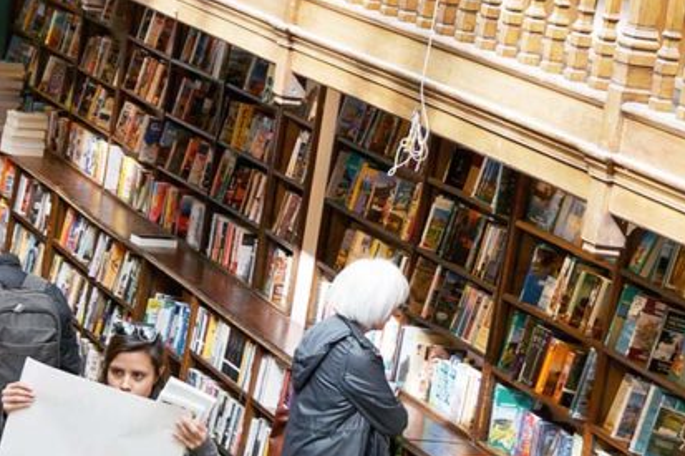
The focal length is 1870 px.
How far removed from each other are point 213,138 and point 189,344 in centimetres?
138

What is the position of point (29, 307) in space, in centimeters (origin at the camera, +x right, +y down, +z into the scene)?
(-112, 28, 661)

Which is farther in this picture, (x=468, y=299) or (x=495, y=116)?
(x=468, y=299)

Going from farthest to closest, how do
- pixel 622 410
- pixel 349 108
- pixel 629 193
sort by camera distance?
pixel 349 108 → pixel 622 410 → pixel 629 193

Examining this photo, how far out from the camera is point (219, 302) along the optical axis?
9.48 m

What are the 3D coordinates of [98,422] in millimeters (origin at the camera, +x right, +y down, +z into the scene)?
(-720, 573, 5480)

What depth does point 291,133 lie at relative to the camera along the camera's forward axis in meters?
9.73

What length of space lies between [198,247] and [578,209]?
3657mm

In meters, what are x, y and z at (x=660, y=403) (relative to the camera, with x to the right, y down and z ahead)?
(1.17, 0.65, 6.94)

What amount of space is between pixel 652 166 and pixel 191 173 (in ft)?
19.3

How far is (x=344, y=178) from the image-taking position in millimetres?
9112

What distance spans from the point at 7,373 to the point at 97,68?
616 centimetres

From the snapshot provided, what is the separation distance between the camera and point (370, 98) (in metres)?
6.80

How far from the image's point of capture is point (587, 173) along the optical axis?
555 centimetres

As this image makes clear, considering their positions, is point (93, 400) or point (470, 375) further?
point (470, 375)

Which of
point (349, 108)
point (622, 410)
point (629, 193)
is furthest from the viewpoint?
point (349, 108)

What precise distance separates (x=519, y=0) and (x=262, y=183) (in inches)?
161

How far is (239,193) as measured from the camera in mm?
10229

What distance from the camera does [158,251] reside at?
10.5 metres

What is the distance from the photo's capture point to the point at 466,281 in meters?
8.17

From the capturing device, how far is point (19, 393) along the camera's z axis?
18.1ft

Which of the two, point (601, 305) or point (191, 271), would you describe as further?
point (191, 271)

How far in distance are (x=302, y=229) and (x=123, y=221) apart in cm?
209
